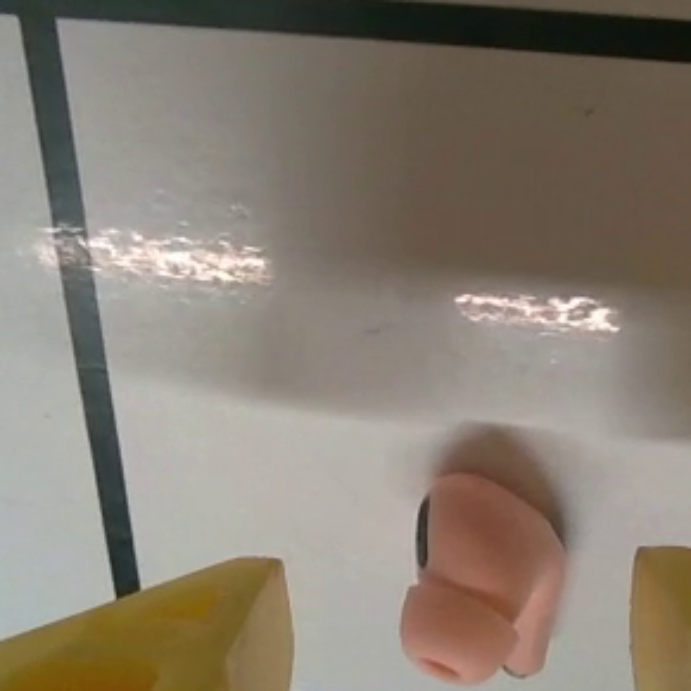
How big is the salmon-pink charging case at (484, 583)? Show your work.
Actual size: about 2.2 cm
Opposite edges: (468, 683), (501, 488)
Size in pixels = sqrt((501 - 468)^2 + (683 - 488)^2) = 198 px
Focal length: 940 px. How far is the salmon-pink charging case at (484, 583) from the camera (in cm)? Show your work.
Depth = focal length * actual size / size in pixels = 940 * 2.2 / 198 = 10.4 cm
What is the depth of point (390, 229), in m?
0.099
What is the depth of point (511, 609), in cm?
10.8
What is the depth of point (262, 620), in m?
0.083
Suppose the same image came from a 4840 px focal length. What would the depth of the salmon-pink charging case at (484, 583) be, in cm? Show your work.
Depth = focal length * actual size / size in pixels = 4840 * 2.2 / 198 = 53.8 cm
